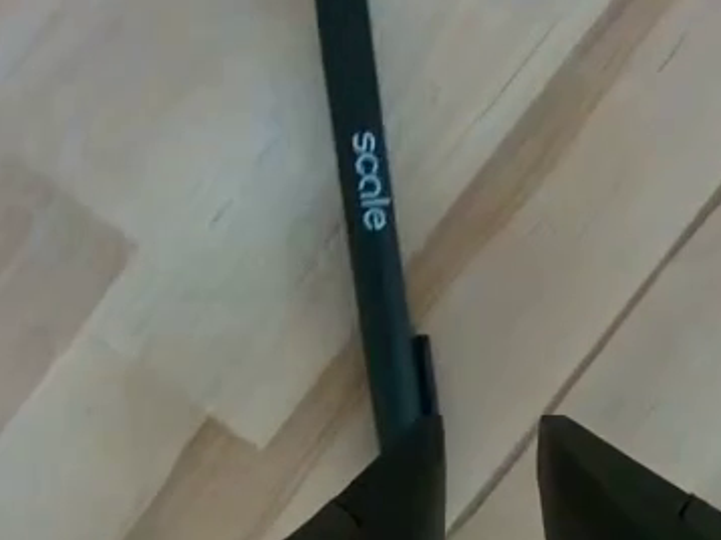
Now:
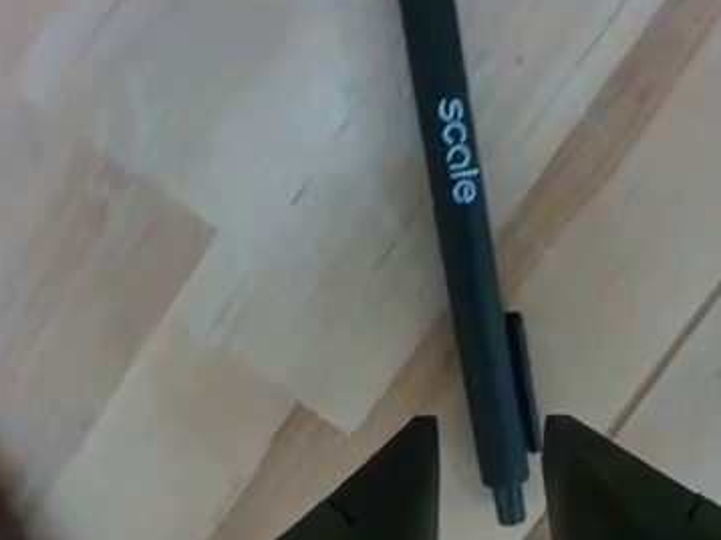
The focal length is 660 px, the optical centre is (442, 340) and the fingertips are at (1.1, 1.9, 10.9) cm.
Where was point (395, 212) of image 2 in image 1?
[310, 239]
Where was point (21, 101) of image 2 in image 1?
out of view
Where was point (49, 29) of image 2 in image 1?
out of view
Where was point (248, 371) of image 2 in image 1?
[163, 385]
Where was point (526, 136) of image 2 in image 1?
[438, 170]
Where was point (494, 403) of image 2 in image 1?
[397, 424]
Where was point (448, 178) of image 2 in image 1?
[359, 205]
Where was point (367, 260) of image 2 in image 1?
[282, 283]
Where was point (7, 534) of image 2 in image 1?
out of view
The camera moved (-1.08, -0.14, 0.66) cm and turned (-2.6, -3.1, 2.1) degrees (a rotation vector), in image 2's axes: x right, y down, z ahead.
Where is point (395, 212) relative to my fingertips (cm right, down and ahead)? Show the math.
In image 1: (310, 239)
Lens distortion: small
Without the rotation = (310, 239) rotated by (2.6, 3.1, -2.1) degrees = (342, 213)
Parallax in x = 342 - 395 = -53 px
Pixels from centre = 342 - 442 = -100 px
Depth = (focal length · move right - pixels from centre · move ahead) / parallax = (660 · (-1.08) - (-100) · 0.66) / (-53) = (-712.8 - (-66)) / (-53) = -646.8 / (-53) = 12.2 cm
Right of the camera = (x - centre x) · depth / focal length = (395 - 442) · 12.2 / 660 = -0.9 cm
Down from the camera = (y - centre y) · depth / focal length = (212 - 340) · 12.2 / 660 = -2.4 cm
From the fingertips = (right, down, depth) - fingertips = (-0.9, -2.4, 12.2) - (1.1, 1.9, 10.9) = (-2.0, -4.3, 1.3) cm
Between the fingers? no
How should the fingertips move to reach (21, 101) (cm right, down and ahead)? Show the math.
In image 1: out of view, so can't triangulate
Depth by eye ≈ 11.3 cm
Right of the camera = (x - centre x) · depth / focal length = (21 - 442) · 11.3 / 660 = -7.2 cm
Down from the camera = (y - centre y) · depth / focal length = (101 - 340) · 11.3 / 660 = -4.1 cm
From the fingertips = (right, down, depth) - fingertips = (-7.2, -4.1, 11.3) - (1.1, 1.9, 10.9) = (-8.3, -6.0, 0.4) cm
Between the fingers? no
